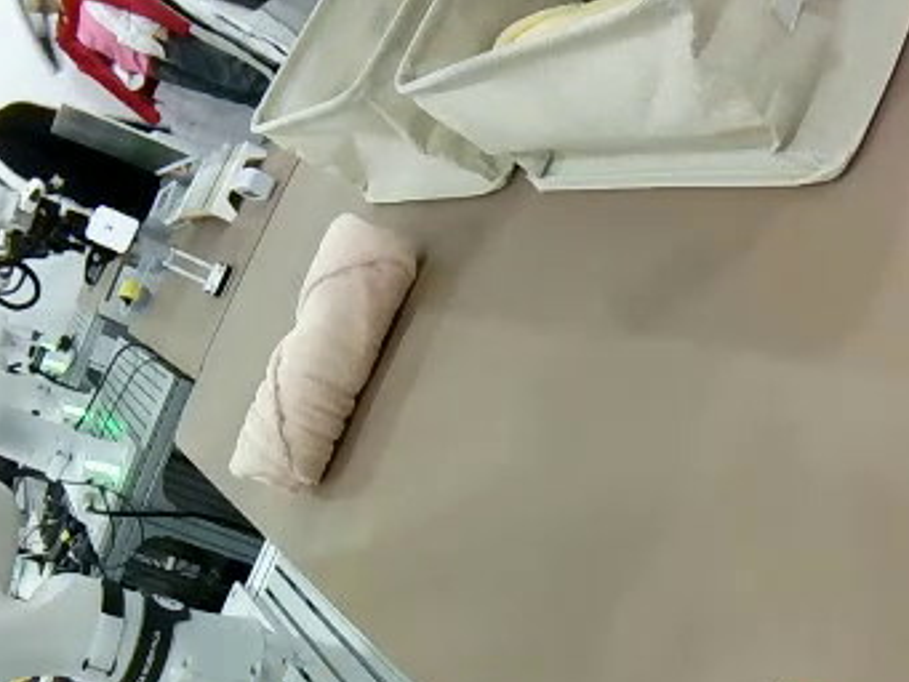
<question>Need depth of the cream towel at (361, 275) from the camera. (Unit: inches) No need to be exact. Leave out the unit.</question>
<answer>27</answer>
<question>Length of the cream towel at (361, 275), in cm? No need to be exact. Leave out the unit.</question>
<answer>21</answer>
